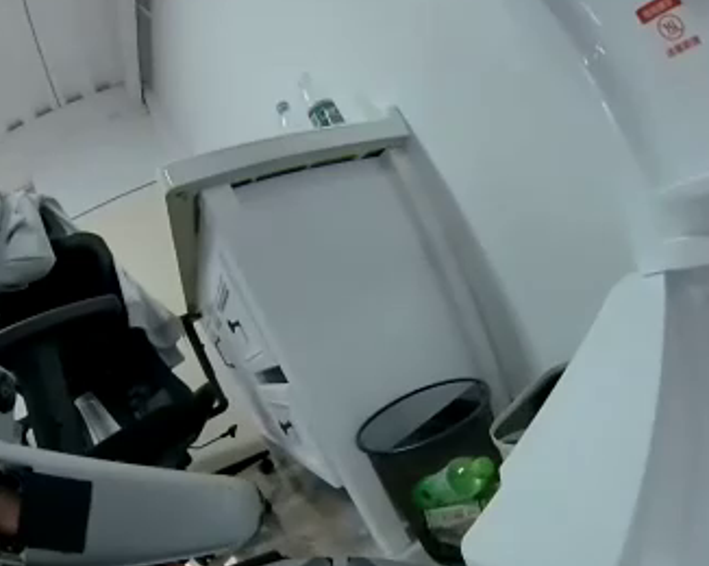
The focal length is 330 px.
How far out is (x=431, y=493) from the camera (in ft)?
1.443

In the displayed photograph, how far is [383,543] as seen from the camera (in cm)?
49.9

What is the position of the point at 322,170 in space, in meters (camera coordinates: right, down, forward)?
(-0.057, -0.210, 0.630)

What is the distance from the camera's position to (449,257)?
0.706 metres

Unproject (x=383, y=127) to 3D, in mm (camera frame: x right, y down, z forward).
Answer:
(59, -315, 676)

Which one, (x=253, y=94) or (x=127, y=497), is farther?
(x=253, y=94)

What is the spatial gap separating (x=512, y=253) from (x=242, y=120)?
3.814 ft

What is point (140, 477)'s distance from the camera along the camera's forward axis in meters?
0.070

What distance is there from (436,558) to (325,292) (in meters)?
0.507

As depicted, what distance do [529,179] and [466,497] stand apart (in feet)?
1.700

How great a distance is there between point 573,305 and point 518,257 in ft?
0.421

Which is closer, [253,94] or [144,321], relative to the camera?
[144,321]

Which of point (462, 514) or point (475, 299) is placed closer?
point (462, 514)

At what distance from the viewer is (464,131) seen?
595 mm

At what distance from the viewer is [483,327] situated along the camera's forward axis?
0.696 meters

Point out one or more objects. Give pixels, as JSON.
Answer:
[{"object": "door", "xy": [603, 462]}]

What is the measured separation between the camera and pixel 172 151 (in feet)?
6.742

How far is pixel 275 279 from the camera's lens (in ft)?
1.765
